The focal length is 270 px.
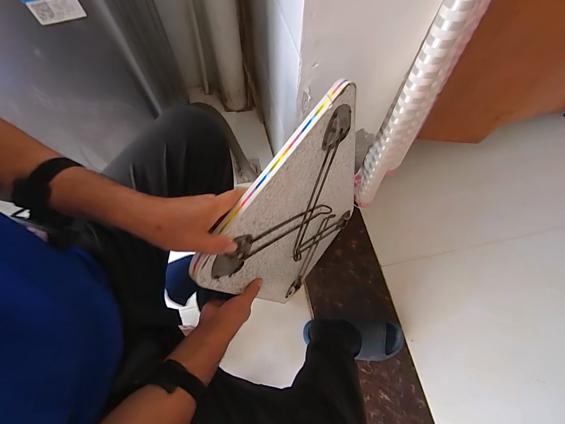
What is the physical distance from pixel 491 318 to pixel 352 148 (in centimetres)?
82.6

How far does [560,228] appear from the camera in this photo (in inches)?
39.86

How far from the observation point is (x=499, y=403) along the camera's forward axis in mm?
836

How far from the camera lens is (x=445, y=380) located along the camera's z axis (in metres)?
0.87

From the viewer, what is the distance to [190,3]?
90.6cm

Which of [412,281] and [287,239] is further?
[412,281]

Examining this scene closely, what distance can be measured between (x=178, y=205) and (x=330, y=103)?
0.26 meters

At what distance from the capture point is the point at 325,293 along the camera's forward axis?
2.939 ft

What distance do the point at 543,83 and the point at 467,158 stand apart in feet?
1.23

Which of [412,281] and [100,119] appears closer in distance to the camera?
[100,119]

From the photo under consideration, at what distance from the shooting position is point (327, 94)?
1.310 ft

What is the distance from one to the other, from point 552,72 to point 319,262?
2.749 ft

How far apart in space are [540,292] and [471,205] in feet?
1.18

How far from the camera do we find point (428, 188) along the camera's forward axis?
44.31 inches

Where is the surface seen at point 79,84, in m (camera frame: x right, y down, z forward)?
(-0.439, -0.275, 0.586)

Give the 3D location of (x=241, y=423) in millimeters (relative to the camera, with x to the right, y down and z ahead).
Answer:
(-55, 282, 362)

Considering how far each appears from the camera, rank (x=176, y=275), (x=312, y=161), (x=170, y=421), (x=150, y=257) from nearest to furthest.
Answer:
(x=170, y=421) → (x=312, y=161) → (x=150, y=257) → (x=176, y=275)

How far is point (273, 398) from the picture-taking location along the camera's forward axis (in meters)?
0.42

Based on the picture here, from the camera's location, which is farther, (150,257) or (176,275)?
(176,275)

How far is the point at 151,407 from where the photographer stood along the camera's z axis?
0.32 meters

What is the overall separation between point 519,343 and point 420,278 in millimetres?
342

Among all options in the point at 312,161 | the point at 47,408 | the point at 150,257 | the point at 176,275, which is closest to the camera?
the point at 47,408

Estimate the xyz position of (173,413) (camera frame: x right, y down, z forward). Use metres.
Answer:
(-0.132, 0.243, 0.328)
